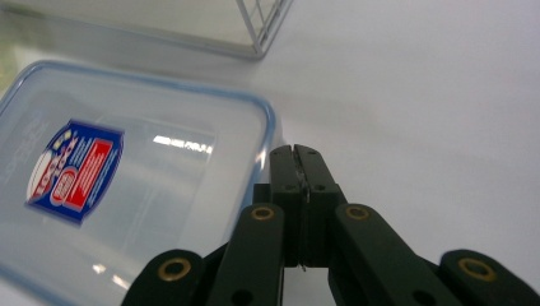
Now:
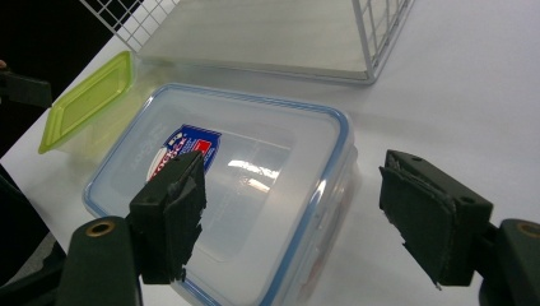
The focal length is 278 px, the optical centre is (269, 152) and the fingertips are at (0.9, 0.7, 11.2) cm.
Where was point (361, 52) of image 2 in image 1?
[244, 26]
